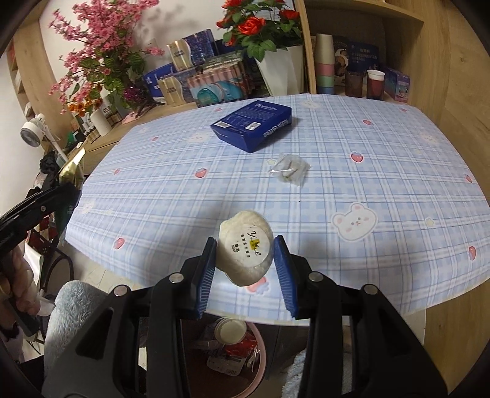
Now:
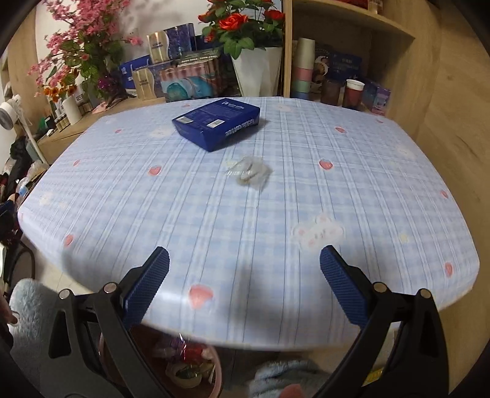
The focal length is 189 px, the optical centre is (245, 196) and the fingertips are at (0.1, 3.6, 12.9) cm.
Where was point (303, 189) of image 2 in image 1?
[338, 182]
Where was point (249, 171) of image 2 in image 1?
[289, 168]
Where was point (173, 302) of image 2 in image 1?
[230, 289]
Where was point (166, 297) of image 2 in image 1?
[223, 286]
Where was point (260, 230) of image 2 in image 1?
[304, 220]
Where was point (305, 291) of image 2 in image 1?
[345, 272]
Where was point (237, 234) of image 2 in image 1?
[284, 226]
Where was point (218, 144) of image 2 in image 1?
[258, 146]
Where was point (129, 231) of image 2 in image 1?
[183, 230]
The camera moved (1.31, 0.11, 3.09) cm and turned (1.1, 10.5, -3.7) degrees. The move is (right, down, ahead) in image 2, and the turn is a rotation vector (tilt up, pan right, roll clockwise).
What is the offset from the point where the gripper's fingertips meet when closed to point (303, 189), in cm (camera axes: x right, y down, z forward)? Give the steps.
In image 1: (338, 182)
Lens distortion: small
Without the rotation = (338, 182) rotated by (-1.1, -10.5, 3.7) degrees = (299, 191)
Parallax in x = 299 − 303 = -4 px, too small to triangulate
Depth by eye ≈ 26.4 cm
Right of the camera ≈ 8.3 cm
Down from the camera ≈ -1.0 cm
From the fingertips = (right, down, depth) − fingertips = (8.3, -1.0, 26.4) − (0.1, 3.6, 12.9) = (8.2, -4.6, 13.5) cm
Is that point where the fingertips would close? no
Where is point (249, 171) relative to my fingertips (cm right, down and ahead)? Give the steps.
In image 1: (289, 168)
Lens distortion: small
Without the rotation = (289, 168) rotated by (-1.1, -10.5, 3.7) degrees = (255, 174)
Parallax in x = 255 − 249 = 6 px, too small to triangulate
Depth by eye ≈ 29.0 cm
Right of the camera = (x − centre x) × depth / focal length = (249 − 245) × 29.0 / 189 = 0.6 cm
Down from the camera = (y − centre y) × depth / focal length = (171 − 196) × 29.0 / 189 = -3.8 cm
From the fingertips = (right, down, depth) − fingertips = (0.6, -3.8, 29.0) − (0.1, 3.6, 12.9) = (0.5, -7.4, 16.1) cm
Is that point where the fingertips would close? no
